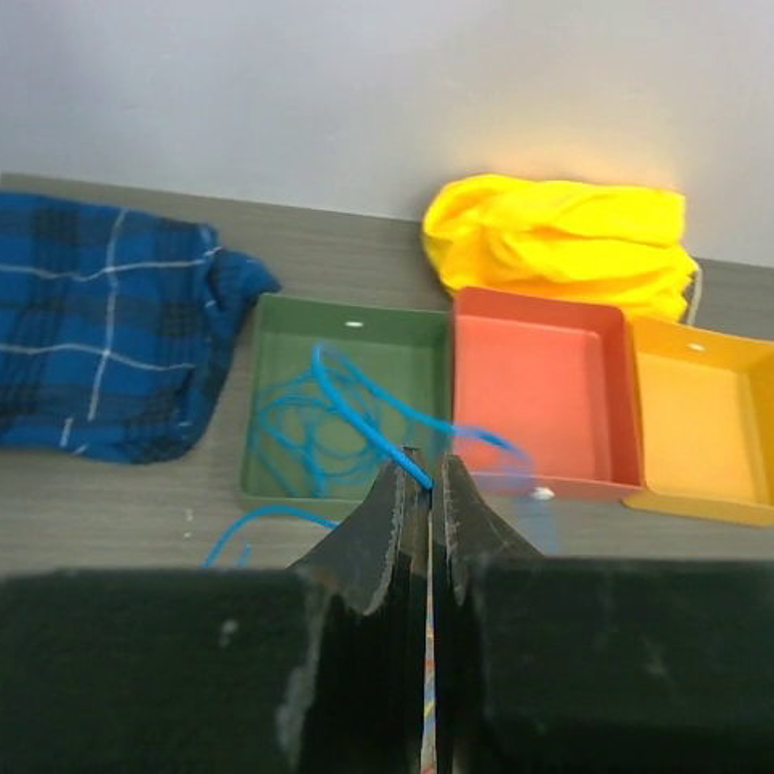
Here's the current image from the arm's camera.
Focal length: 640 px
Is the horizontal gap from the red tray at pixel x=545, y=379 to the right edge bigger than half the image width?
=> no
Is the strip of image to the left of the yellow cloth at pixel x=563, y=241 narrower than the strip to its right?
=> no
If the hand sits mid-frame, which side of it, left or right, has less room to spare because of the blue plaid cloth at pixel x=83, y=323?
=> left
What sign is the blue plaid cloth at pixel x=83, y=323's horizontal offset from centre if rightward counts as positive, negative or positive?
=> negative
